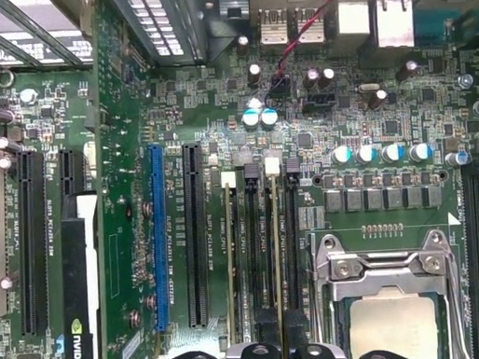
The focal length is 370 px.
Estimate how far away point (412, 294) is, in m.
0.184
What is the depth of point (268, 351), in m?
0.116
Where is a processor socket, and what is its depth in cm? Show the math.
Position in the image: (393, 319)
Opposite edges: (350, 328), (436, 328)
Span in pixels = 436 − 350 = 86 px
Actual span ≈ 4.3 cm
Depth = focal length × actual span ÷ span in pixels = 370 × 4.3 ÷ 86 = 18.5 cm
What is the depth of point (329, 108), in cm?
19.0
